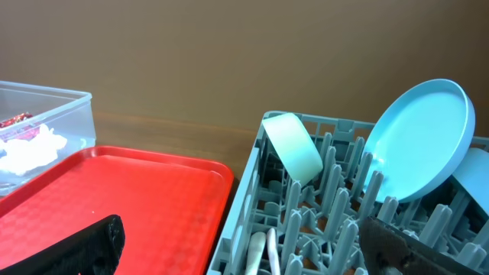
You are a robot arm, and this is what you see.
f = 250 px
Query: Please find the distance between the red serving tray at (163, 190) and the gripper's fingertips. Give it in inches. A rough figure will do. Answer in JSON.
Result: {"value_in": 13}
